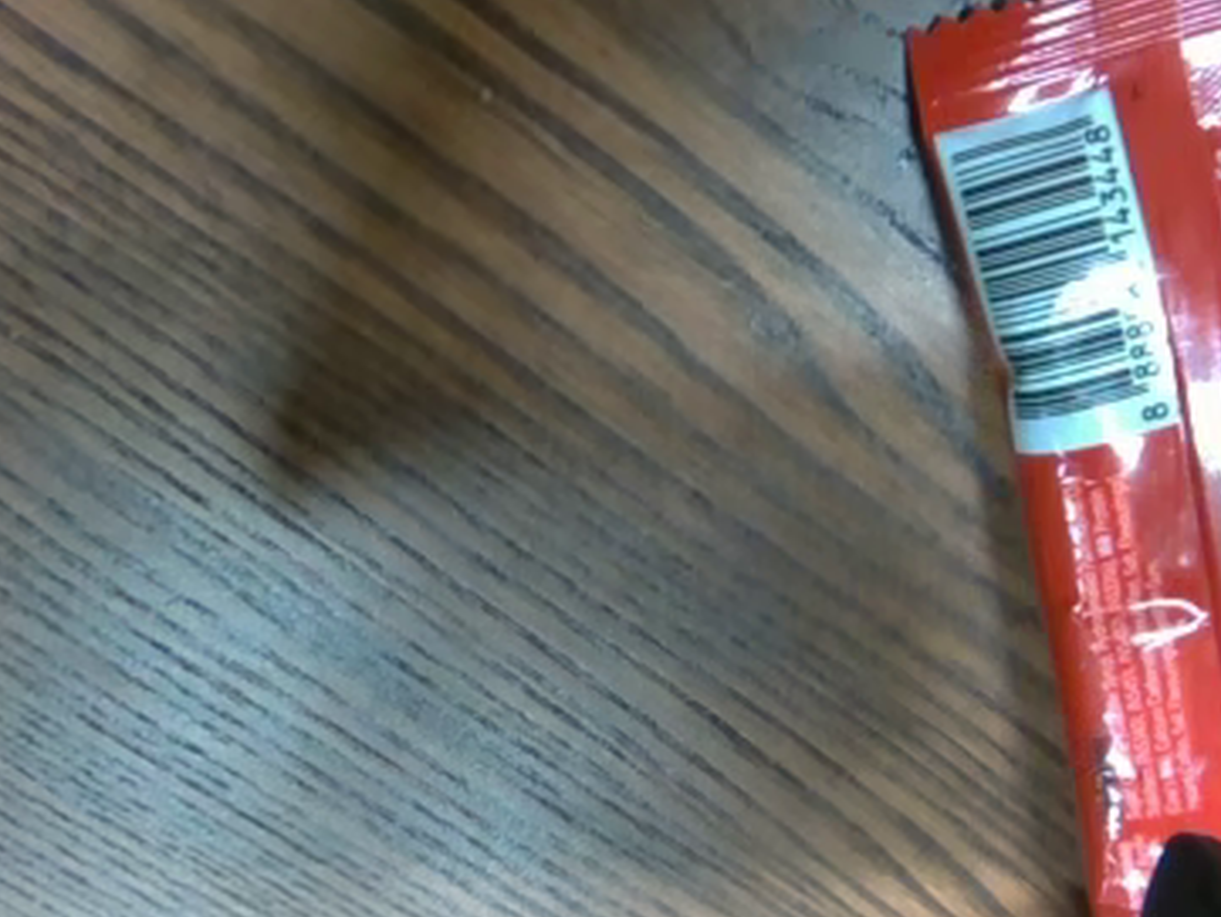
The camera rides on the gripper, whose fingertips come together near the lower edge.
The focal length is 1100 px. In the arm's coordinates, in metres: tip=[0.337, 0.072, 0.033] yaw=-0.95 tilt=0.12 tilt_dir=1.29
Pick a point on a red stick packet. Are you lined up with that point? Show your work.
Red stick packet: pixel (1117, 89)
Where the gripper would land: (558, 670)
Gap right in the picture: about 0.051 m
Gap up in the picture: about 0.067 m
Picture right, in the arm's axes = (cos(yaw), sin(yaw)) = (cos(-0.95), sin(-0.95)) = (0.582, -0.813)
Picture up, in the arm's axes = (-sin(yaw), cos(yaw)) = (0.813, 0.582)
Move = gap right * picture right + gap up * picture up = 0.051 * (0.582, -0.813) + 0.067 * (0.813, 0.582) = (0.084, -0.002) m
Target = tip + move = (0.337, 0.072) + (0.084, -0.002) = (0.421, 0.070) m
Distance to move = sqrt(0.084^2 + (-0.002)^2) = 0.084 m
Lined up (within 0.02 m)? 0.084 >= 0.02, so no
